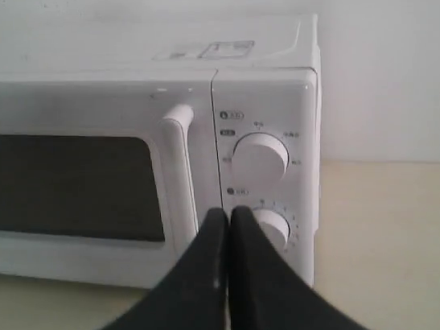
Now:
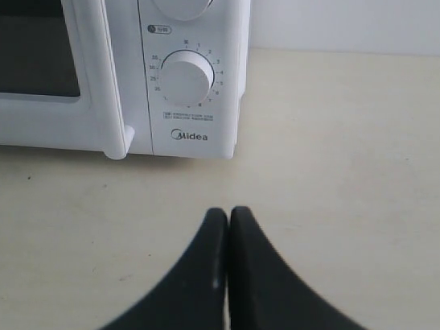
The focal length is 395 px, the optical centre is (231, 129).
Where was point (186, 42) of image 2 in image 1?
[262, 201]
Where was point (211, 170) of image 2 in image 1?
hidden
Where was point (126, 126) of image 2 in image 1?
hidden
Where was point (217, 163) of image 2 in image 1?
hidden
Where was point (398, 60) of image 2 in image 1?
out of view
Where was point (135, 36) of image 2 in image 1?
[216, 196]
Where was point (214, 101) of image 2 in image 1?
[290, 251]
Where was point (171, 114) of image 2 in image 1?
hidden
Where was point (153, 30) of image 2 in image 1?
[232, 192]
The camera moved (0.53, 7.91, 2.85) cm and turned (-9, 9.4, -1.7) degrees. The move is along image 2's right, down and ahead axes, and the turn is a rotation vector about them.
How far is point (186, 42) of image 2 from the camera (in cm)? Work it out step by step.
Same point in image 1: (262, 201)
Lens distortion: small
With the camera's turn undone = (262, 201) rotated by (9, -9.4, 1.7) degrees = (196, 138)
Parallax in y = 138 - 42 = 96 px
Pixels from centre = 138 - 129 = 9 px
Depth = (focal length · move down - pixels from centre · move ahead) / parallax = (395 · 7.91 - 9 · 2.85) / 96 = (3124.45 - 25.65) / 96 = 3098.8 / 96 = 32.3 cm
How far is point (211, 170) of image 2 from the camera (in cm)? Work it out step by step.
Same point in image 1: hidden, so can't triangulate
Depth ≈ 41.1 cm
